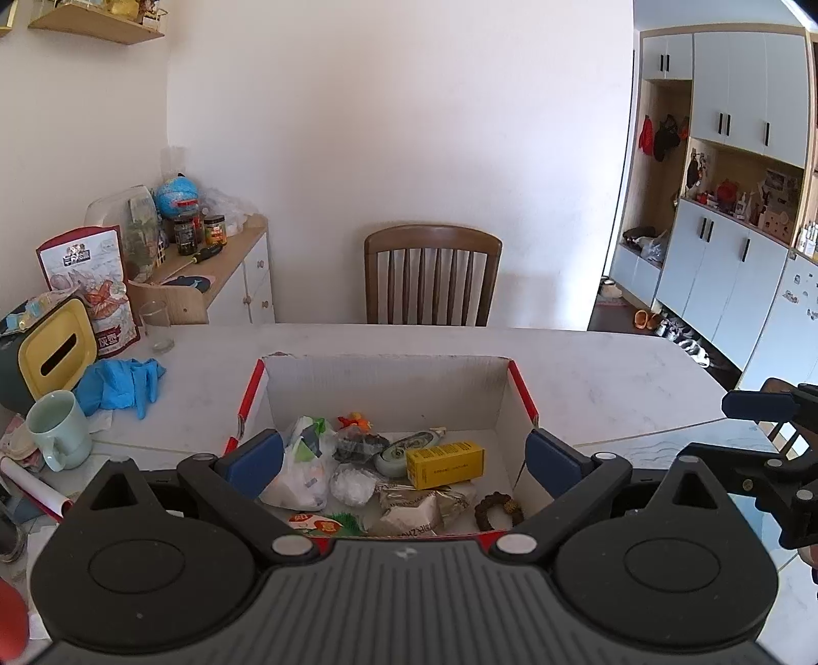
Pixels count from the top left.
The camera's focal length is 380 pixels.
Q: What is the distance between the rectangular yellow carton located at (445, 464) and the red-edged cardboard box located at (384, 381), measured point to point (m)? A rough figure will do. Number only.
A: 0.12
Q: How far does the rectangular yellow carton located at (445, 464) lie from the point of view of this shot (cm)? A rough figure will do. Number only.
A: 35
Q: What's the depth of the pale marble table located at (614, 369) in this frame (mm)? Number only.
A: 602
